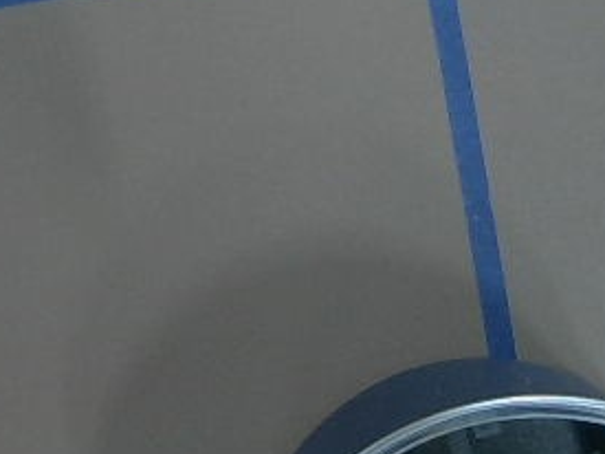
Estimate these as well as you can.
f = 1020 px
Input: Report the depth value at the surface at [80, 148].
A: 14.1 in
B: 21.6 in
Output: A
Input: How distant is the surface at [531, 371] from the surface at [29, 230]?
A: 7.2 in
B: 2.0 in
C: 3.8 in
D: 13.6 in
Output: A
Input: Depth estimate for the surface at [531, 371], please.
A: 14.0 in
B: 7.1 in
C: 27.8 in
D: 55.2 in
Output: A
Input: What's the depth of the surface at [199, 206] in this frame?
A: 24.0 in
B: 68.5 in
C: 40.6 in
D: 14.2 in
Output: D
Input: How far does the surface at [80, 148] sit from the surface at [302, 56]?
A: 1.8 in
B: 3.3 in
Output: B
Input: Please tell me the depth of the surface at [465, 269] as seen from the camera.
A: 4.1 in
B: 14.4 in
C: 7.7 in
D: 26.9 in
Output: B
Input: I want to know how far the surface at [45, 318] is from the surface at [465, 269].
A: 5.9 in
B: 1.3 in
C: 12.5 in
D: 2.8 in
Output: A
Input: Can you tell how far the surface at [29, 230] is from the camera?
A: 30.9 in
B: 14.2 in
C: 6.5 in
D: 3.0 in
Output: B
